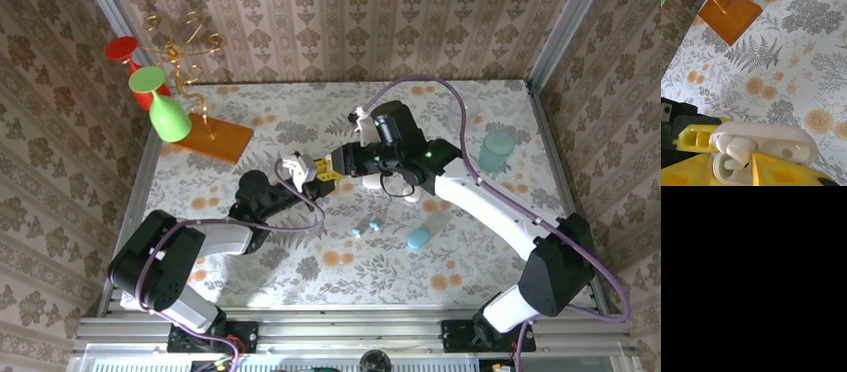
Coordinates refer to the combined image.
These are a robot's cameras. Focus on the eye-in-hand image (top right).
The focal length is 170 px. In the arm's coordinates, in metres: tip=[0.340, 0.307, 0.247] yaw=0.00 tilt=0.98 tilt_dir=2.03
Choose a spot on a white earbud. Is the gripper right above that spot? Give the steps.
White earbud: pixel (739, 150)
Spot straight below the gripper: (732, 161)
Offset right in the picture ≈ 0.006 m
Offset up in the picture ≈ 0.005 m
Picture right, in the arm's axes = (cos(yaw), sin(yaw)) = (cos(0.00), sin(0.00)) = (1.000, 0.000)
Picture up, in the arm's axes = (-sin(yaw), cos(yaw)) = (0.000, 1.000)
Move = offset right * picture right + offset up * picture up = 0.006 * (1.000, 0.000) + 0.005 * (0.000, 1.000) = (0.006, 0.005) m
New position = tip + move = (0.340, 0.307) + (0.006, 0.005) = (0.346, 0.312) m
Length of the move = sqrt(0.006^2 + 0.005^2) = 0.008 m
Lined up (within 0.02 m)? 0.008 < 0.02, so yes
